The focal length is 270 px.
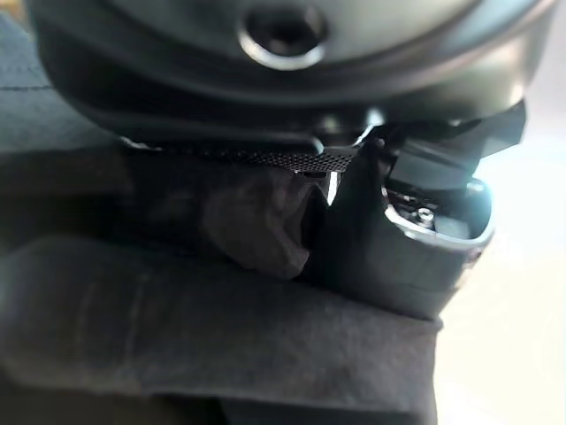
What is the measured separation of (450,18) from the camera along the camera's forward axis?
3.5cm

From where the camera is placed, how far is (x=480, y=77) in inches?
1.42

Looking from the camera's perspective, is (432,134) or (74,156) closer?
(432,134)

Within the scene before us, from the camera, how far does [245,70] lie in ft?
0.147

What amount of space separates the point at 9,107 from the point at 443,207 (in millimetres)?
126

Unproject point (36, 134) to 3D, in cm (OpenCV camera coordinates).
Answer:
(-7.2, -2.5, 7.5)

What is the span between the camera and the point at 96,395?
48 millimetres

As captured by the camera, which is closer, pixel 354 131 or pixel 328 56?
pixel 328 56

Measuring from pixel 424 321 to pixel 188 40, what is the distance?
6.6cm

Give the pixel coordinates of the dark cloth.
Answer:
[257,230]

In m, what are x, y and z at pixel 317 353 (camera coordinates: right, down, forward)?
(0.004, 0.027, 0.055)

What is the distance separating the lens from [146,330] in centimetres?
5.1

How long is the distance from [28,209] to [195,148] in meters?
0.037

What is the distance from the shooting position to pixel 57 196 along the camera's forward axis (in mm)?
61

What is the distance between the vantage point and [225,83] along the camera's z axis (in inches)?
1.76

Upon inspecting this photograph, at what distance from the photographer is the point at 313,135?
0.064m

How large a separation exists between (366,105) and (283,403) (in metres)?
0.058

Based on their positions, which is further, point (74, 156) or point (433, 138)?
point (74, 156)
